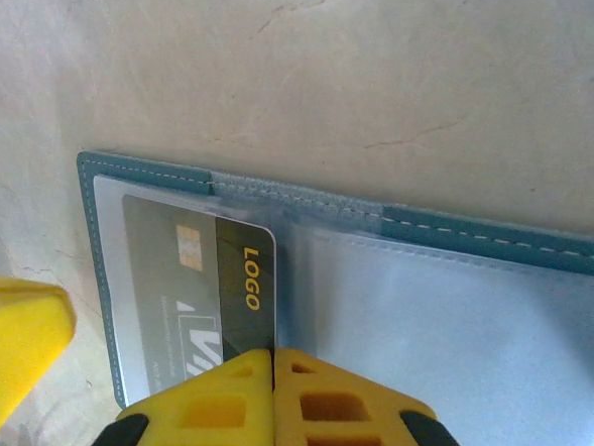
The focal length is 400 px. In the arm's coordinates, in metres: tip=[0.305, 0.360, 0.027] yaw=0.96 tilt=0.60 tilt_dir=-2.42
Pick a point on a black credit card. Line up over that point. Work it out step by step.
Black credit card: at (236, 272)
Spot straight below the gripper: (290, 353)
Gap right in the picture ≈ -0.012 m
Gap up in the picture ≈ 0.021 m
Picture right, in the arm's axes = (cos(yaw), sin(yaw)) = (cos(0.96), sin(0.96)) = (0.574, 0.819)
Picture up, in the arm's axes = (-sin(yaw), cos(yaw)) = (-0.819, 0.574)
Move = gap right * picture right + gap up * picture up = -0.012 * (0.574, 0.819) + 0.021 * (-0.819, 0.574) = (-0.024, 0.002) m
Target = tip + move = (0.305, 0.360) + (-0.024, 0.002) = (0.281, 0.362) m
Length of the move = sqrt((-0.024)^2 + 0.002^2) = 0.024 m
Lined up before moving (within 0.02 m)? 0.024 >= 0.02, so no
